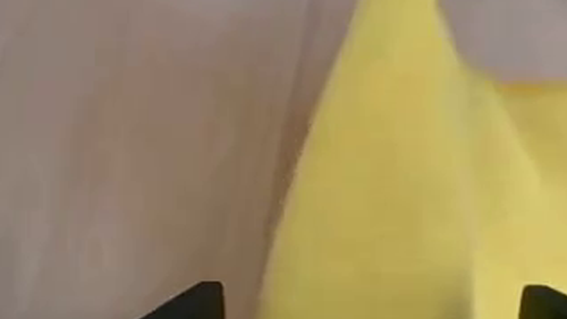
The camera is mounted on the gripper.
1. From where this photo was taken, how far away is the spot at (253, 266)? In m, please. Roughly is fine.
Around 0.14 m.
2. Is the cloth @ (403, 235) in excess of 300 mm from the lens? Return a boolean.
False
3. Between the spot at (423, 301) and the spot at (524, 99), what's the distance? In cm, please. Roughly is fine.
That's roughly 14 cm.
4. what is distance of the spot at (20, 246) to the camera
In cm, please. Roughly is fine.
It's 11 cm away.
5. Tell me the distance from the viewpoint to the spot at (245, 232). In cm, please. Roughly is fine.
Depth: 14 cm.
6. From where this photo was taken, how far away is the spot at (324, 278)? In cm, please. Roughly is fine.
Close to 11 cm.
